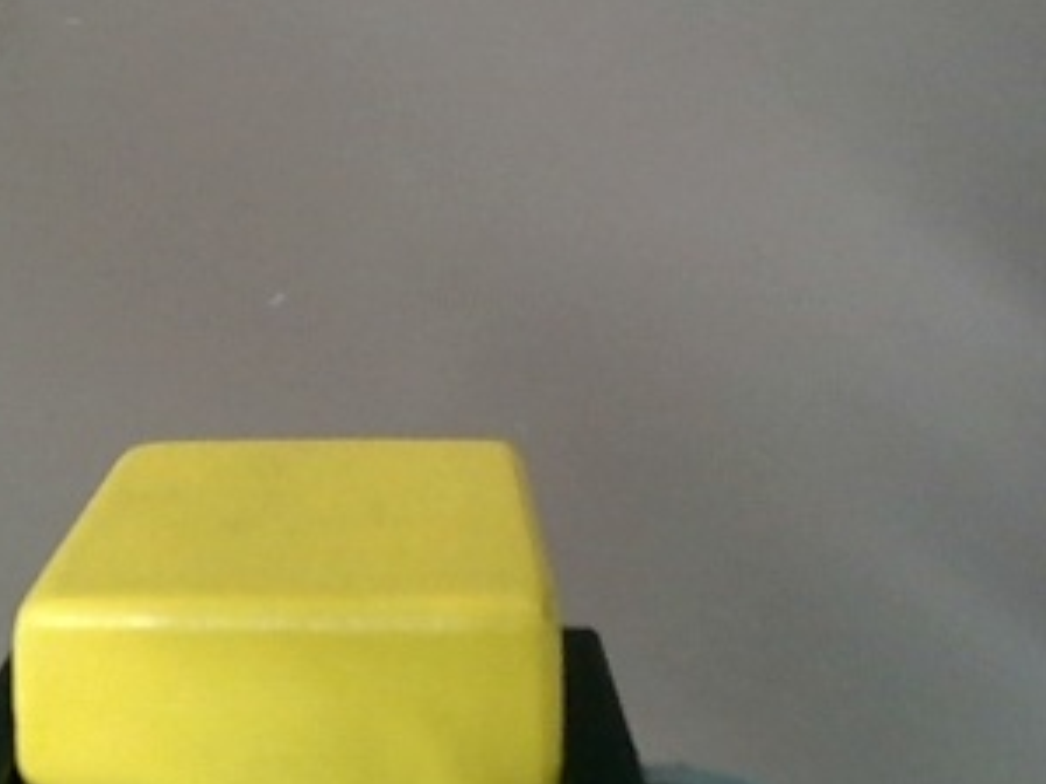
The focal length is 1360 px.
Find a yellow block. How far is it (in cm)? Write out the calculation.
Location: (288, 642)
Edges: (19, 742), (557, 742)
Size in pixels = 557 - 19 = 538 px
True size: about 4.9 cm
Depth = focal length * true size / size in pixels = 1360 * 4.9 / 538 = 12.4 cm
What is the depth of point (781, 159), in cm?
49.3
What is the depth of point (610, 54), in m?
0.49
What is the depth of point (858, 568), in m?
0.52
